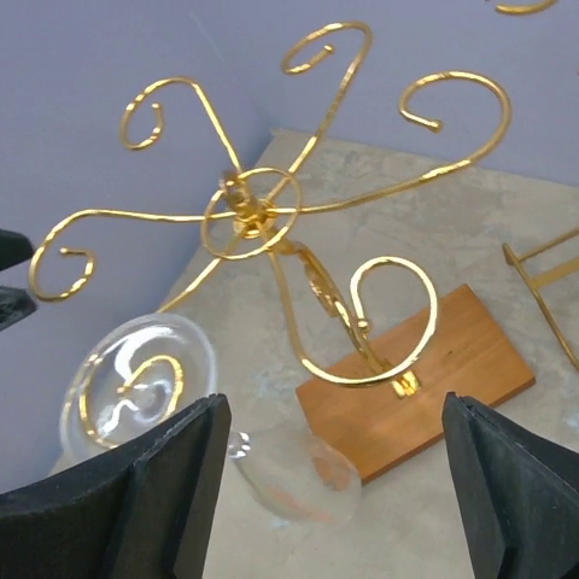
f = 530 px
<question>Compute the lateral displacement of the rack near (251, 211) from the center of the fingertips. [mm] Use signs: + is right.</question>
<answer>-42</answer>
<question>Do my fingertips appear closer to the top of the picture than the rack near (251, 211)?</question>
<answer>no</answer>
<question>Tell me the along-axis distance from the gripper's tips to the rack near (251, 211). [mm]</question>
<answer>138</answer>
